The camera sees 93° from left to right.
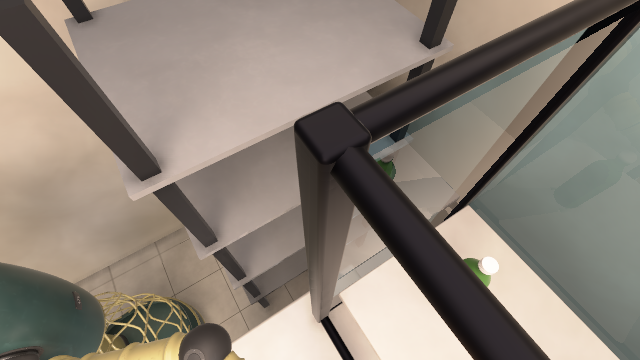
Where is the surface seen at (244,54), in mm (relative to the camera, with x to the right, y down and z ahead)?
(-194, -322, 791)

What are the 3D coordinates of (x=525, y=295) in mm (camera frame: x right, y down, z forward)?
(514, 289, 770)

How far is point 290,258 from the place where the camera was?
1.78 metres

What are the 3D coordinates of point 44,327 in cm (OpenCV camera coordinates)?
(-74.7, 40.0, 83.5)

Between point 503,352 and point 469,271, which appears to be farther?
point 469,271

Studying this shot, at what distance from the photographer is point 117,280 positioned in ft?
6.79

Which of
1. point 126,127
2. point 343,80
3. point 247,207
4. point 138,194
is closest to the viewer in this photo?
point 126,127

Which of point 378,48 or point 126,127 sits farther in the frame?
point 378,48

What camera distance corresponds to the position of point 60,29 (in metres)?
1.02

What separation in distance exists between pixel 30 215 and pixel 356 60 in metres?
1.71

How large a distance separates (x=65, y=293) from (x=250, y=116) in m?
0.84

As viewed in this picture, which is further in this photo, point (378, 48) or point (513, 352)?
point (378, 48)

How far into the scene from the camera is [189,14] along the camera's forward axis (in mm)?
878

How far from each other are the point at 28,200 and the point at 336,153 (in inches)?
71.01

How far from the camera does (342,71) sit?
76.1 cm

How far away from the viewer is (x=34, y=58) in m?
0.36

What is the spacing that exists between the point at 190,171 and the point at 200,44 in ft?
1.29

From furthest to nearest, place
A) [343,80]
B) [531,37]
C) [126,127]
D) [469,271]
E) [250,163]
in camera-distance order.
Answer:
[250,163]
[343,80]
[126,127]
[531,37]
[469,271]

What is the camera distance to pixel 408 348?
0.71 meters

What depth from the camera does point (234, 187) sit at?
3.442 feet

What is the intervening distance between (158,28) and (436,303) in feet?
3.17

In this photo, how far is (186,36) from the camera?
827mm

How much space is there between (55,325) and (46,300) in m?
0.08
